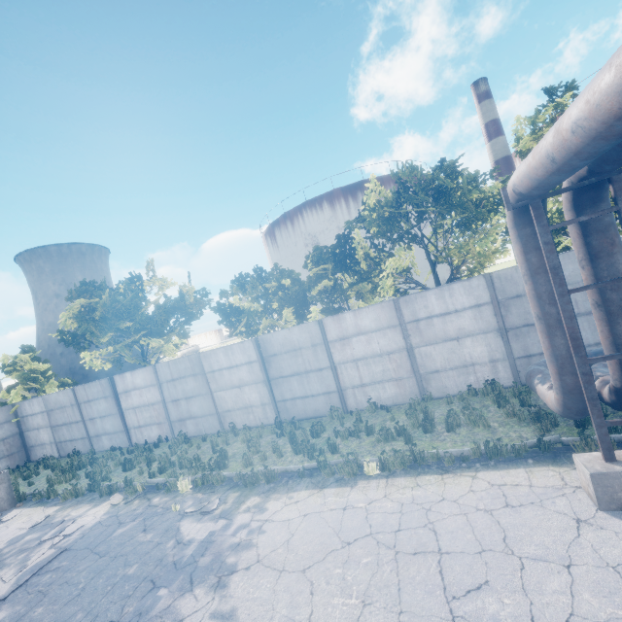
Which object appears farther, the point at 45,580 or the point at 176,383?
the point at 176,383

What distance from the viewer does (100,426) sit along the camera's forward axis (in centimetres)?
1639

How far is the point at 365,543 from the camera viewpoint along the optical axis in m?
5.33

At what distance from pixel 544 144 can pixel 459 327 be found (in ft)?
24.6

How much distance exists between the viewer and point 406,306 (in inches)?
424

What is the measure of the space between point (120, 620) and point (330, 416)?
301 inches

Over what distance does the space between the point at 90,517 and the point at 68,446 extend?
10.9 meters

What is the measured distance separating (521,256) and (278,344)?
9.00 m

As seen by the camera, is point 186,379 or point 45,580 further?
point 186,379

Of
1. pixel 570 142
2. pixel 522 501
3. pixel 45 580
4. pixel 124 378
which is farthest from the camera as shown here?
pixel 124 378

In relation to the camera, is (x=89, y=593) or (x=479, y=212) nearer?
(x=89, y=593)

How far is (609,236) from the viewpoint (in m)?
4.92

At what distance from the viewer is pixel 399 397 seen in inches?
438

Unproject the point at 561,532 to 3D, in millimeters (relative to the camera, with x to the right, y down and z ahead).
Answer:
(3640, 3216, 4523)

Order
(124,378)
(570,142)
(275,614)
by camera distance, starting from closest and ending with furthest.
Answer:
(570,142) → (275,614) → (124,378)

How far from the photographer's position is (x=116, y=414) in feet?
52.2

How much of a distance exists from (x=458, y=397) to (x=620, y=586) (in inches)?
254

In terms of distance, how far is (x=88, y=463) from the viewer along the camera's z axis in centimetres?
1427

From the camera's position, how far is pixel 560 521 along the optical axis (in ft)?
15.4

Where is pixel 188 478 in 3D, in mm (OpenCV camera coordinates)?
(-3867, 5273, 9781)

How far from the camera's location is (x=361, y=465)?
7855 mm

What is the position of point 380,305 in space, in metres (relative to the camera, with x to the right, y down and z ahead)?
(2.47, -0.19, 11.07)

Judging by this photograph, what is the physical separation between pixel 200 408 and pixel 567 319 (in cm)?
1367
